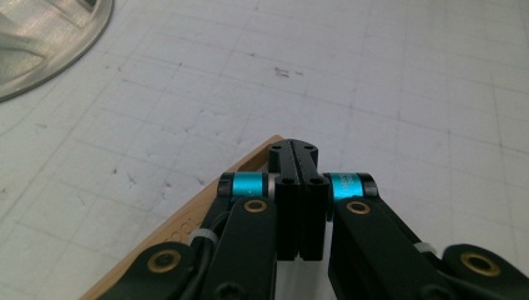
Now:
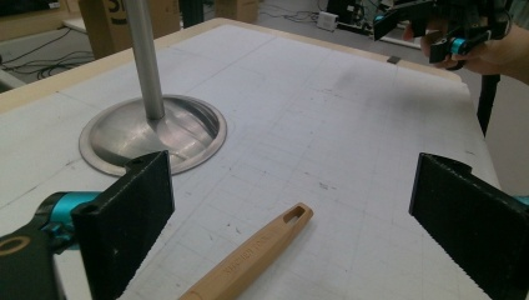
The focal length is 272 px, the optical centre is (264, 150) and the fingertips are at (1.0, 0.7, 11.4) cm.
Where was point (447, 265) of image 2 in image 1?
[490, 177]
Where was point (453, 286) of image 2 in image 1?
[502, 212]
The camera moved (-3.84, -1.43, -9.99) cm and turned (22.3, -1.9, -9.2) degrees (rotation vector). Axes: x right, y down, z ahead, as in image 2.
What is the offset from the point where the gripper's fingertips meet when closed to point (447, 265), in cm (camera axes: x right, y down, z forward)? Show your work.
In image 1: (490, 177)
Lens distortion: small
Corrected for the turn = (490, 177) rotated by (-22.3, 1.9, 9.2) degrees = (526, 344)
Disparity in x = 526 - 447 = 79 px
Pixels from centre = 526 - 264 = 262 px
Depth = (focal length * move right - pixels from centre * move ahead) / disparity = (272 * (-3.84) - 262 * (-9.99)) / 79 = (-1044.48 - (-2617.38)) / 79 = 1572.9 / 79 = 19.9 cm
Right of the camera ≈ 13.5 cm
Down from the camera ≈ 8.6 cm
From the fingertips = (right, down, depth) - fingertips = (13.5, 8.6, 19.9) - (1.0, 0.7, 11.4) = (12.5, 7.9, 8.5) cm
Is that point where the fingertips would close? no
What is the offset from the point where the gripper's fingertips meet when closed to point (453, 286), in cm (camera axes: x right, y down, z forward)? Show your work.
In image 1: (502, 212)
Lens distortion: small
Corrected for the turn = (502, 212) rotated by (-22.3, 1.9, 9.2) degrees = (551, 399)
Disparity in y = 399 - 286 = 113 px
Pixels from centre = 399 - 150 = 249 px
Depth = (focal length * move down - pixels from centre * move ahead) / disparity = (272 * (-1.43) - 249 * (-9.99)) / 113 = (-388.96 - (-2487.51)) / 113 = 2098.55 / 113 = 18.6 cm
Right of the camera ≈ 13.1 cm
Down from the camera ≈ 9.5 cm
From the fingertips = (right, down, depth) - fingertips = (13.1, 9.5, 18.6) - (1.0, 0.7, 11.4) = (12.1, 8.8, 7.2) cm
Is that point where the fingertips would close? no
